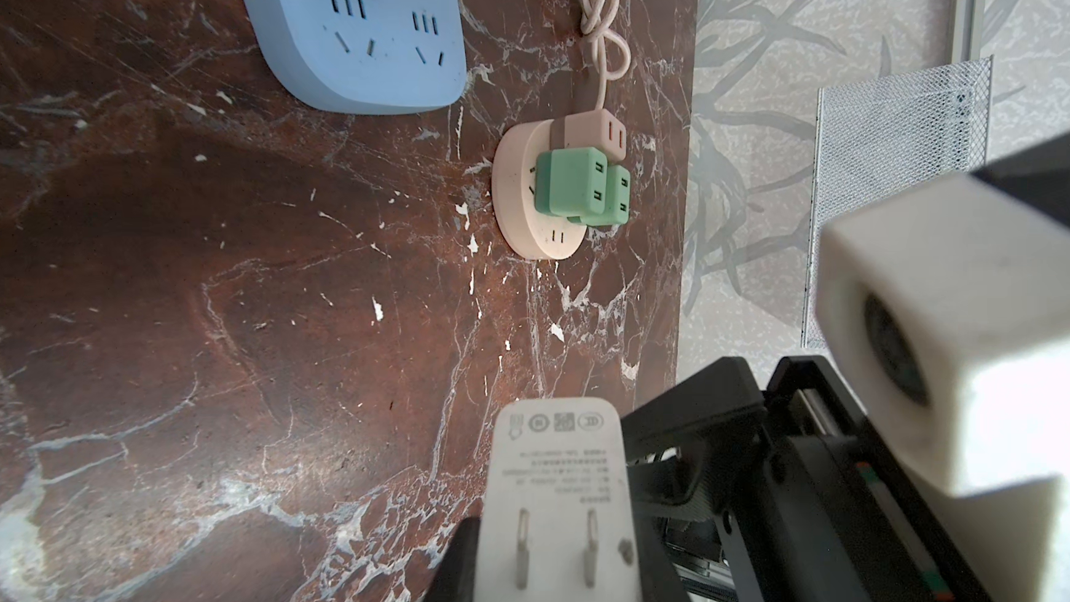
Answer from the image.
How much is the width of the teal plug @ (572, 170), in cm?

That'd be about 5 cm.

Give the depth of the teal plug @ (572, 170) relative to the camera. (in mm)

It's roughly 286 mm from the lens.

